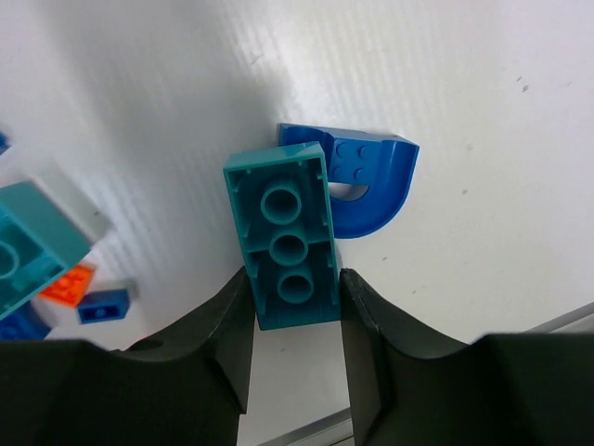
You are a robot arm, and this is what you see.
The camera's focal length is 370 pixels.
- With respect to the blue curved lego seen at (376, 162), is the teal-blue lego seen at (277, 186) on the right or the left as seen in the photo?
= left
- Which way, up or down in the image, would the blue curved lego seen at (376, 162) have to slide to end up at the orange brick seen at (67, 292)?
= down
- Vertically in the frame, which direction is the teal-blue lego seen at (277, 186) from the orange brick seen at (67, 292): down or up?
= up
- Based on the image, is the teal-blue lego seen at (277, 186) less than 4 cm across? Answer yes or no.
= Yes.
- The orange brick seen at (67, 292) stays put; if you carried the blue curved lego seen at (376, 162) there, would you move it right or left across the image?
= left
